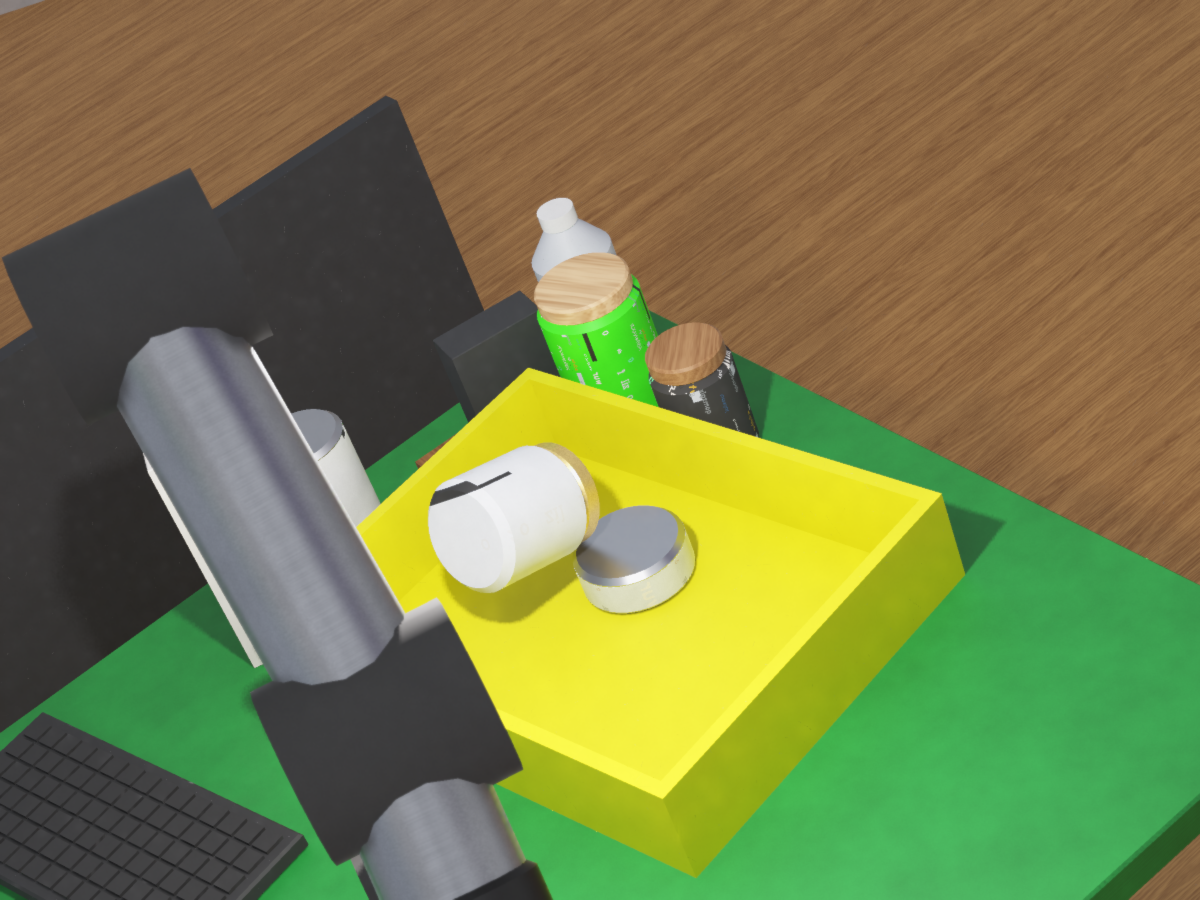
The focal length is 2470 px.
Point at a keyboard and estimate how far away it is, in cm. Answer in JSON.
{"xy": [124, 826], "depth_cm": 173.9}
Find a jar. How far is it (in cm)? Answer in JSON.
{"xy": [513, 516], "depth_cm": 170.2}
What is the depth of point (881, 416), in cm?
316.7
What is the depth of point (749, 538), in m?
1.794
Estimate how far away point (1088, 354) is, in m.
3.135
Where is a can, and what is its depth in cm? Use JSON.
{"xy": [634, 559], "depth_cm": 176.0}
